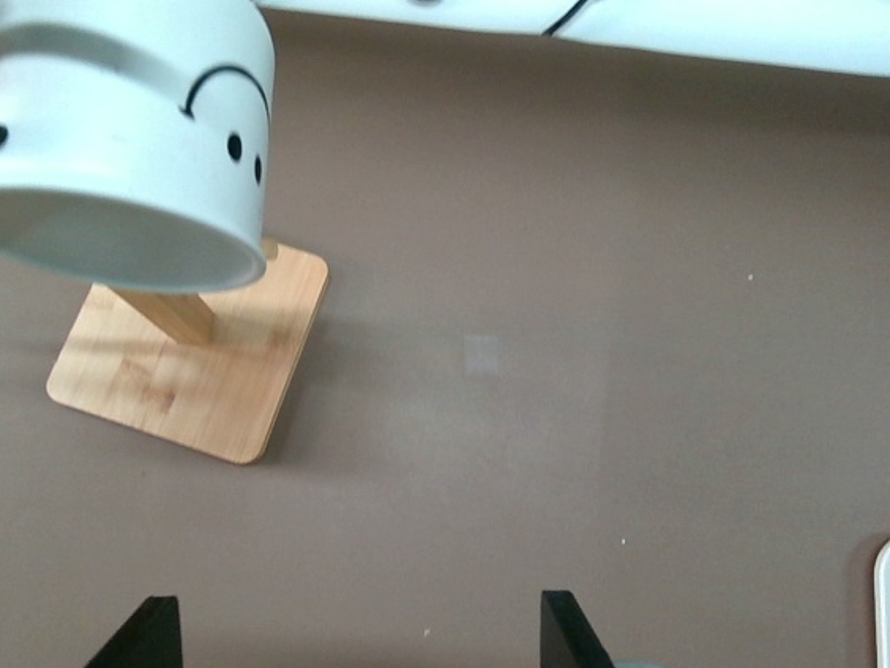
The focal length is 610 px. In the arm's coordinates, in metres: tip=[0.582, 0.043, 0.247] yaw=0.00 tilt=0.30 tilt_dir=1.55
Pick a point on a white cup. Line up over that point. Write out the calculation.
White cup: pixel (111, 168)
Spot straight below the gripper: (387, 548)
Gap right in the picture ~ -0.065 m
Gap up in the picture ~ 0.115 m
Picture right, in the arm's axes = (cos(yaw), sin(yaw)) = (cos(0.00), sin(0.00)) = (1.000, 0.000)
Picture up, in the arm's axes = (-sin(yaw), cos(yaw)) = (0.000, 1.000)
Move = gap right * picture right + gap up * picture up = -0.065 * (1.000, 0.000) + 0.115 * (0.000, 1.000) = (-0.065, 0.115) m
Target = tip + move = (0.582, 0.043) + (-0.065, 0.115) = (0.517, 0.158) m
Length of the move = sqrt((-0.065)**2 + 0.115**2) = 0.132 m
Lined up before moving (within 0.02 m)? 0.132 >= 0.02, so no
